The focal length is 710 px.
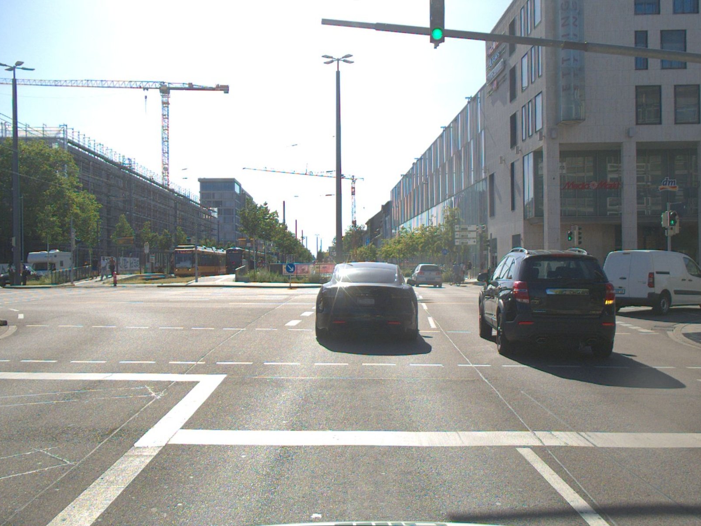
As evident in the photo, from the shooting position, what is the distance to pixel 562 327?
421 inches

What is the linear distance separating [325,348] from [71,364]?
4104 millimetres

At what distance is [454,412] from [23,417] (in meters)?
4.25

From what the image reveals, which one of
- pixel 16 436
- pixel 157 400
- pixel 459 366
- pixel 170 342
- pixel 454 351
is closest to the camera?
pixel 16 436

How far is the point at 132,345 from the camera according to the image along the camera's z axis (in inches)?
489

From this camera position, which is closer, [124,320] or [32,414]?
[32,414]

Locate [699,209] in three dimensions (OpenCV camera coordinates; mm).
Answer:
(23460, -3451, 47425)

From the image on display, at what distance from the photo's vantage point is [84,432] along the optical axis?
20.7ft

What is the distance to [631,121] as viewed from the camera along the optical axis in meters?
47.3

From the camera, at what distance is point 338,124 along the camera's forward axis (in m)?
48.3

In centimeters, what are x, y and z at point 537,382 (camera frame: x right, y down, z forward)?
(239, 146, 902)

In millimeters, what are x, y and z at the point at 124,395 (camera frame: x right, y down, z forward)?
(-2573, 1436, 8083)

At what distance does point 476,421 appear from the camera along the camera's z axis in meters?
6.90

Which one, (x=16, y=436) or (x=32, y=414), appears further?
(x=32, y=414)

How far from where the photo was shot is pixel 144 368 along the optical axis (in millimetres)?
9876

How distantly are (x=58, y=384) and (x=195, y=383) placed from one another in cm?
170

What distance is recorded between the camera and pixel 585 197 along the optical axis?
50.7 m

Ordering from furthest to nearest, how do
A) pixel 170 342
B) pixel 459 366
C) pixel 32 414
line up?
pixel 170 342 > pixel 459 366 > pixel 32 414

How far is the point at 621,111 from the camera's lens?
47.3m

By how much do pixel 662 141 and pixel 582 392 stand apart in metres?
44.7

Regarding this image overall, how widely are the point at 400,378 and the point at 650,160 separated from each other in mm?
47025

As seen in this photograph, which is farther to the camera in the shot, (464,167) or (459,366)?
(464,167)

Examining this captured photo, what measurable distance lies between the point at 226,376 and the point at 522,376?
3.94 metres
